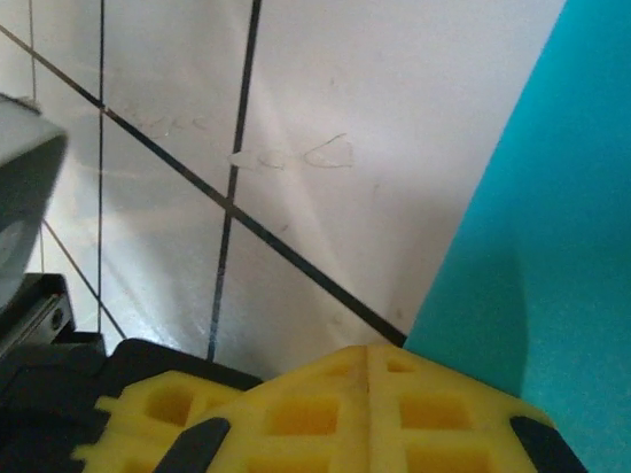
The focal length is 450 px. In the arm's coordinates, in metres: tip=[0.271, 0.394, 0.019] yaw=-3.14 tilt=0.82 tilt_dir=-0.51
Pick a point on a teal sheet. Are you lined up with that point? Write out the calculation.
Teal sheet: at (577, 294)
Spot straight below the gripper: (384, 360)
Error right in the image ~ 0.039 m
Error up in the image ~ 0.023 m
Image right, in the arm's axes = (cos(yaw), sin(yaw)) = (cos(-3.14), sin(-3.14)) = (-1.000, -0.002)
Image up, in the arm's axes = (-sin(yaw), cos(yaw)) = (0.002, -1.000)
Move = error right * image right + error up * image up = 0.039 * (-1.000, -0.002) + 0.023 * (0.002, -1.000) = (-0.039, -0.023) m
Goal = tip + move = (0.271, 0.394) + (-0.039, -0.023) = (0.232, 0.371) m
Distance to move = sqrt((-0.039)**2 + (-0.023)**2) = 0.045 m
Lined up (within 0.02 m)? 0.045 >= 0.02, so no
